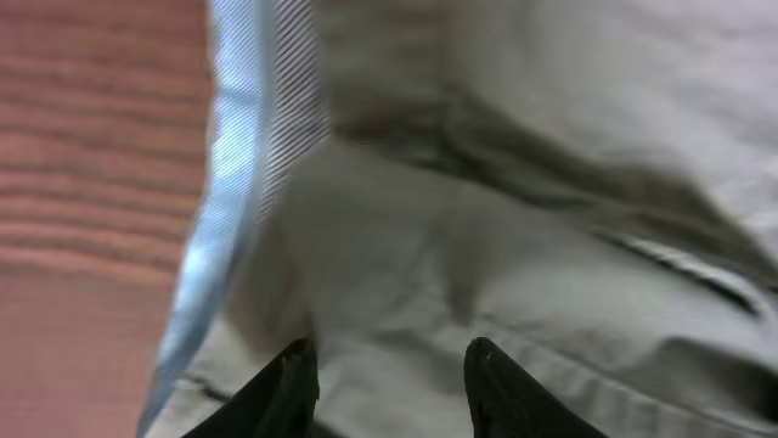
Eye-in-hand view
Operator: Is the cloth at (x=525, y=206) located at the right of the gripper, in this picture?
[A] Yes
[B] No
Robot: A
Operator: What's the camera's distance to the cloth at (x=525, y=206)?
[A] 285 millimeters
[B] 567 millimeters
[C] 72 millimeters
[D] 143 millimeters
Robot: D
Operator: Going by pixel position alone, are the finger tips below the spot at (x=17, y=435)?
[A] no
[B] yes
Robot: A
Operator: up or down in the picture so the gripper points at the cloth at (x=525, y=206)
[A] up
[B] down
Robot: A
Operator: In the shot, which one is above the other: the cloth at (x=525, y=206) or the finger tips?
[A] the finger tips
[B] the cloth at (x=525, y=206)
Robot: B
